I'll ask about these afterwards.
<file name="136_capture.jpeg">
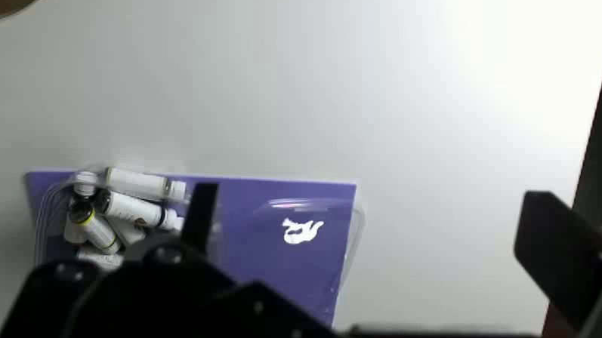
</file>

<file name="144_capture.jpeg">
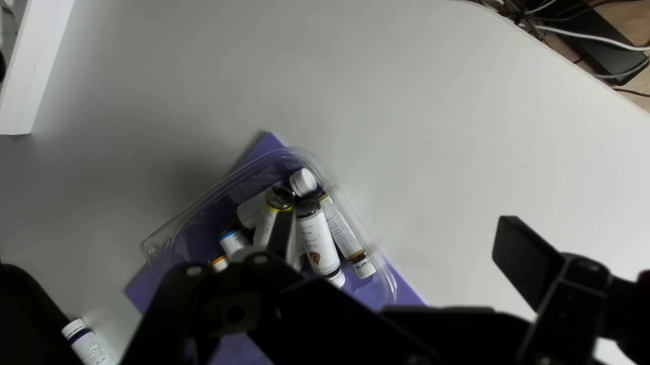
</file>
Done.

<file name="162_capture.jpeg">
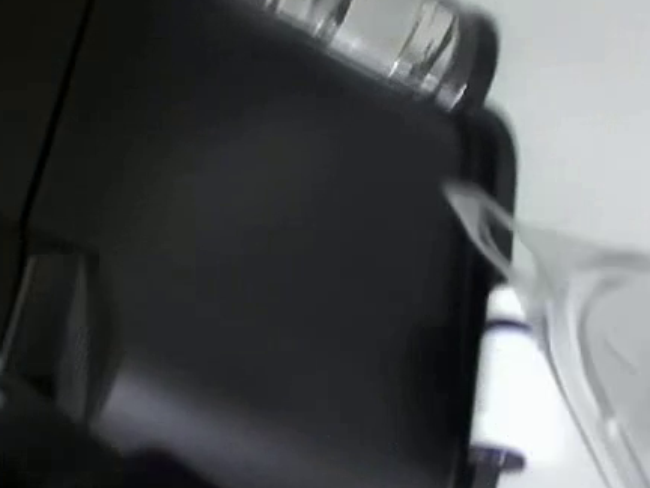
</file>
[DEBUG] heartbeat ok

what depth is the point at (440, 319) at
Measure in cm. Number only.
54.4
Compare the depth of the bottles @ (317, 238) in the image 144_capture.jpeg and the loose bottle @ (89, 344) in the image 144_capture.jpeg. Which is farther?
loose bottle
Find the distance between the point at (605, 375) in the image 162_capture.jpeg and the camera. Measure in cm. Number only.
47.8
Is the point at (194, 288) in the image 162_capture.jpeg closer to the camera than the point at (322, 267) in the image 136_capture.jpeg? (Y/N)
Y
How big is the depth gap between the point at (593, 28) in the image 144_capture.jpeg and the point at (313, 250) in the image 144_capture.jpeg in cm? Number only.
51.7
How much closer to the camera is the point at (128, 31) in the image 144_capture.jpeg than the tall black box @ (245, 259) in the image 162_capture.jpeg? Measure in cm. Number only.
13.5
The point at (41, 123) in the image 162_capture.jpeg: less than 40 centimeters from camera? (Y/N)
N
